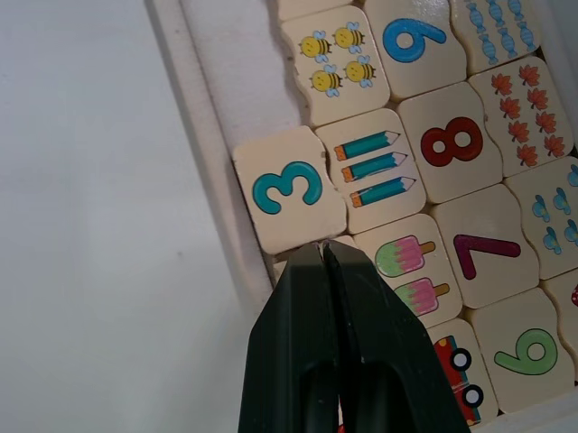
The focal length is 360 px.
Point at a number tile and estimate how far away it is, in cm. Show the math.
Location: (530, 367)
Opposite edges: (506, 300), (541, 401)
Size in the image = √((541 - 506)² + (401 - 300)²) = 107 px
True size ≈ 3.5 cm
Distance from the camera = focal length · true size / size in the image = 360 · 3.5 / 107 = 11.8 cm
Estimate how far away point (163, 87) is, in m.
0.11
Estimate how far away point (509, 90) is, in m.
0.12
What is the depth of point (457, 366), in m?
0.11
